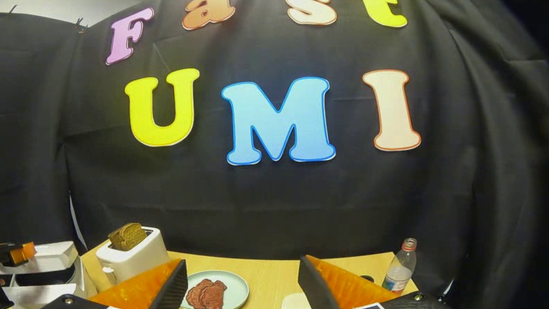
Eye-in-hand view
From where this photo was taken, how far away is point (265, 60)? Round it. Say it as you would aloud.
twenty-seven inches
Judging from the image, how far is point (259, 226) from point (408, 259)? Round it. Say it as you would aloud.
nineteen inches
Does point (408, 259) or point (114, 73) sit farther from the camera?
point (114, 73)
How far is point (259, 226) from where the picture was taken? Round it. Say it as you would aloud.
twenty-seven inches
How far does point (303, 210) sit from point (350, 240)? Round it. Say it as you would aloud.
eight inches
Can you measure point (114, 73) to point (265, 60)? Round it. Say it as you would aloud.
twenty-five inches
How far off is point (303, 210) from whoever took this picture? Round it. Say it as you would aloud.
twenty-seven inches
